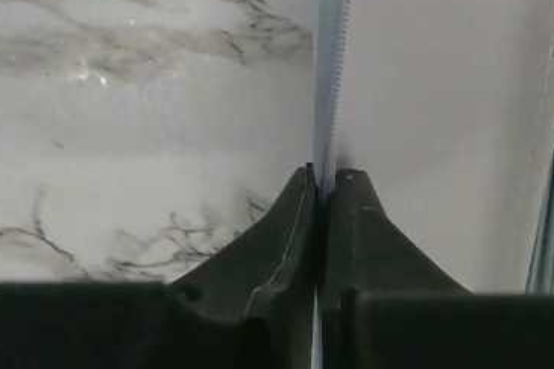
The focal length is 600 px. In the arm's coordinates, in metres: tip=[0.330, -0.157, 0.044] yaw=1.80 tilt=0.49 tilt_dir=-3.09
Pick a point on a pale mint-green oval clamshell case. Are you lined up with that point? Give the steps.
Pale mint-green oval clamshell case: at (463, 41)
Going straight down, the gripper lands at: (329, 142)
Offset right in the picture ~ 0.039 m
Offset up in the picture ~ 0.029 m
Picture right, in the arm's axes = (cos(yaw), sin(yaw)) = (cos(1.80), sin(1.80)) = (-0.227, 0.974)
Picture up, in the arm's axes = (-sin(yaw), cos(yaw)) = (-0.974, -0.227)
Move = offset right * picture right + offset up * picture up = 0.039 * (-0.227, 0.974) + 0.029 * (-0.974, -0.227) = (-0.037, 0.031) m
Target = tip + move = (0.330, -0.157) + (-0.037, 0.031) = (0.293, -0.126) m
Length of the move = sqrt((-0.037)**2 + 0.031**2) = 0.048 m
Lined up (within 0.02 m)? 0.048 >= 0.02, so no
